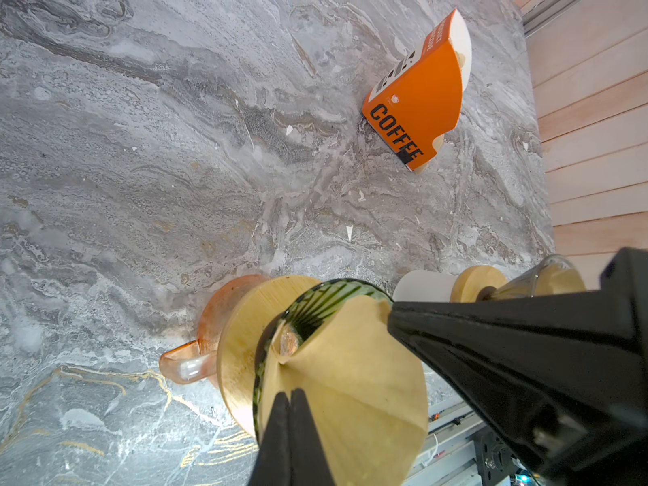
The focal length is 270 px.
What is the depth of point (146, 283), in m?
0.23
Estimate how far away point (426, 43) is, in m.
0.29
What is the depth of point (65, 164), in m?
0.22
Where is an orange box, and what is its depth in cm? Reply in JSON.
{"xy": [418, 105], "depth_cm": 31.9}
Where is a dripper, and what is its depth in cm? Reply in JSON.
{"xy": [330, 296], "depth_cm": 13.6}
